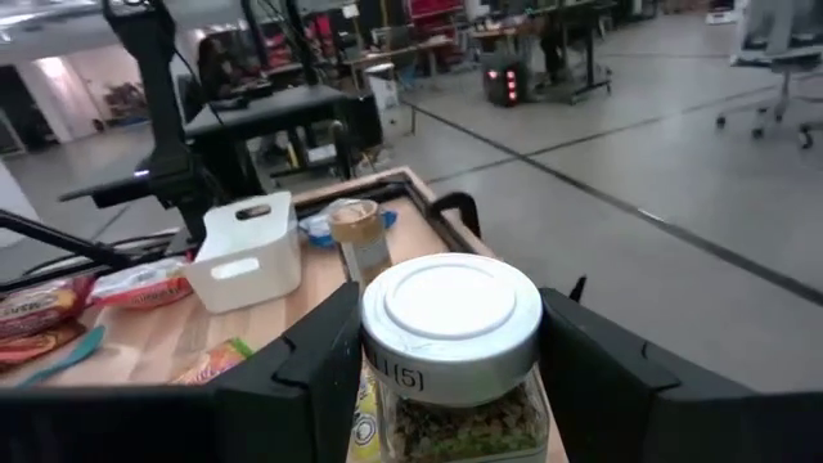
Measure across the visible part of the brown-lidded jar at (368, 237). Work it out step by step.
True span ≈ 5.5 cm
Edge pixels: (340, 249), (386, 231)
Span in pixels = √((386 - 340)² + (249 - 231)²) = 49 px
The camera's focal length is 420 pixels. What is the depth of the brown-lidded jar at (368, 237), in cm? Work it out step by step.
Distance from the camera = focal length × true span / span in pixels = 420 × 5.5 / 49 = 47.1 cm
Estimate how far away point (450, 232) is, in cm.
59.5
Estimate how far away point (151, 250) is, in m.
0.714
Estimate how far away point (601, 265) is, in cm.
188.2
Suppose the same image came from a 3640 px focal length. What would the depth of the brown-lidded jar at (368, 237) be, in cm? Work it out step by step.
Distance from the camera = focal length × true span / span in pixels = 3640 × 5.5 / 49 = 408.6 cm
